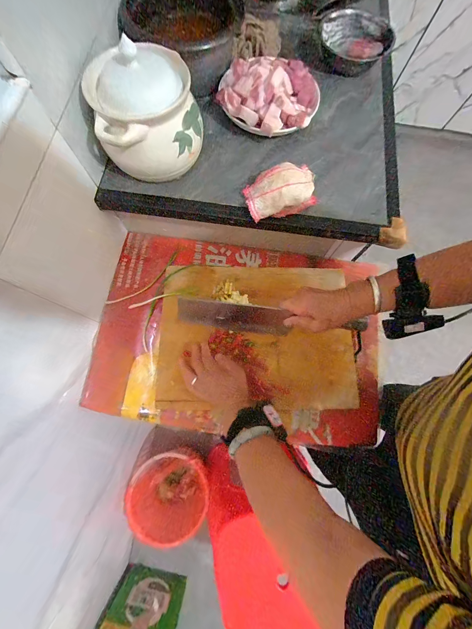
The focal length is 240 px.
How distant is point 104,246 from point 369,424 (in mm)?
669

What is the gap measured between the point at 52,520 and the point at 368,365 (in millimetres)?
1222

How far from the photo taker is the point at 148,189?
446 mm

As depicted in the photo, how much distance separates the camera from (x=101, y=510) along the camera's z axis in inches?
40.78

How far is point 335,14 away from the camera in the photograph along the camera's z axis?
53.9 centimetres

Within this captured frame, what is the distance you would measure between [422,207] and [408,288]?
7.177ft

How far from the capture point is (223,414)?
1.540 ft

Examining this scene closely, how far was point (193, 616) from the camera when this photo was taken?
2.756 ft

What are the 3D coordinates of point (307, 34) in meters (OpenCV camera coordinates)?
(0.164, -0.641, 0.552)

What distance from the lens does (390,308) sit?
353mm

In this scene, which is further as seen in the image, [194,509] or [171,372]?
[194,509]

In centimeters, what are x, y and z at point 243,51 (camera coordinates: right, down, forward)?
(1.6, -56.9, 52.2)

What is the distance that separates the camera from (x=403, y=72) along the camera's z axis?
54.07 inches

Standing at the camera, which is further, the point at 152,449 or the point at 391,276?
the point at 152,449

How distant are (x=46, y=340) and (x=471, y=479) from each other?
0.574m

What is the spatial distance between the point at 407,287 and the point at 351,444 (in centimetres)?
32.6

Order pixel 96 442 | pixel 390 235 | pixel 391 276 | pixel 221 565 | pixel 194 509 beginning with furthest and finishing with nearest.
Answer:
pixel 96 442 > pixel 194 509 > pixel 221 565 > pixel 390 235 > pixel 391 276

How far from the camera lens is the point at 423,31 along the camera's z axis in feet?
3.821

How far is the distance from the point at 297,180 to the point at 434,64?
1.690 metres

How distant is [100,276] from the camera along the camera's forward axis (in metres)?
0.522

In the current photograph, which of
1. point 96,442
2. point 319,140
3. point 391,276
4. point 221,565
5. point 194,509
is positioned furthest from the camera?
point 96,442

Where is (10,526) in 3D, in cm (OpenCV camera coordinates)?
(-73.6, 69.1, 78.7)

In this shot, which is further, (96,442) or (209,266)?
(96,442)
